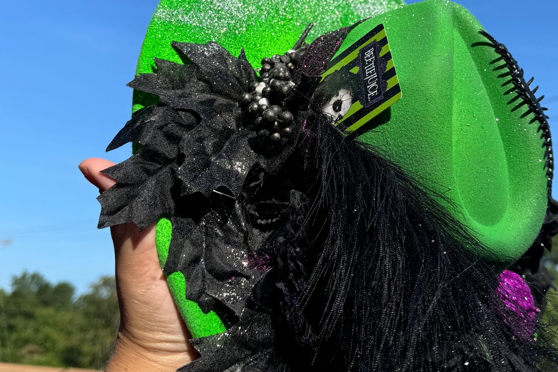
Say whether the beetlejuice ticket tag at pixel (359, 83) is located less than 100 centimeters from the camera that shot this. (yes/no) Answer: Yes
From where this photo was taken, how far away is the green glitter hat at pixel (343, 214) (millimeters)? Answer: 520 millimeters.
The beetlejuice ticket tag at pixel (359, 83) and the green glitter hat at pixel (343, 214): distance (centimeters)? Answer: Estimated: 9.3 centimeters.
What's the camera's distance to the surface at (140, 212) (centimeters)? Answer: Roughly 53.4 centimeters.
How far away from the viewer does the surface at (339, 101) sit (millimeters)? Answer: The depth is 579 millimeters.
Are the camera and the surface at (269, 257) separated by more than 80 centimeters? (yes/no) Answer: No
